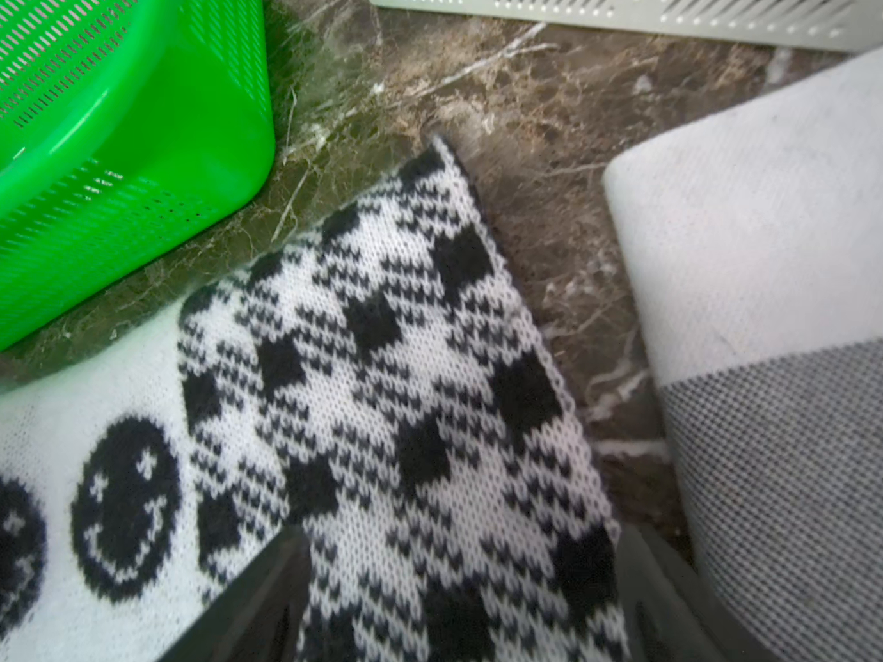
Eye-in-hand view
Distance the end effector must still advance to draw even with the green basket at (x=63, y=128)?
4.0 in
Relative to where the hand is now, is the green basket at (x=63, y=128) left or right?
left
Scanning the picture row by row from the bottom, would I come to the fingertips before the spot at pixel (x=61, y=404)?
yes
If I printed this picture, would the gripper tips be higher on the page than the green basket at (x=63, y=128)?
no
